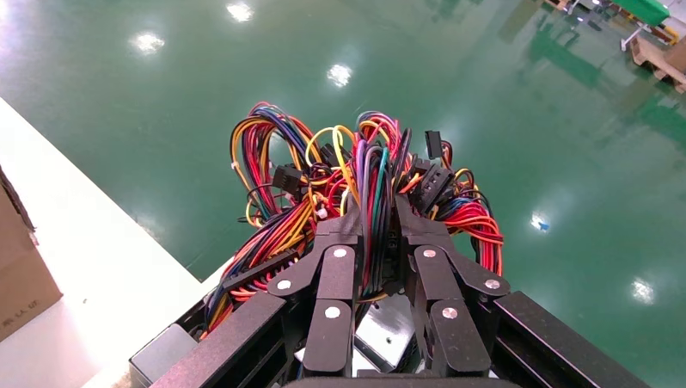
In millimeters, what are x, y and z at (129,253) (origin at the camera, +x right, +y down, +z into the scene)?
(-297, 83, 526)

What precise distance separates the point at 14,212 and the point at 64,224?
0.188 metres

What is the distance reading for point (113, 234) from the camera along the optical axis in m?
0.533

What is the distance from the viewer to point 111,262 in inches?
20.13

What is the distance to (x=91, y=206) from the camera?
544 millimetres

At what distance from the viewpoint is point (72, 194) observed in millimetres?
545

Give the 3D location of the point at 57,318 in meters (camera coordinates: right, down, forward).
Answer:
(-0.345, 0.151, 0.455)

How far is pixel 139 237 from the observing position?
1.777 feet

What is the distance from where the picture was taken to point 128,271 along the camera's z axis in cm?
51.2

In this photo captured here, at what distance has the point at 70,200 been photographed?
1.766 feet

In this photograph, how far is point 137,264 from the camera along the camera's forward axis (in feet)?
1.711

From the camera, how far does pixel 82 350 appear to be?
0.446 metres

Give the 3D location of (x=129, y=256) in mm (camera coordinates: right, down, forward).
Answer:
(-296, 87, 524)
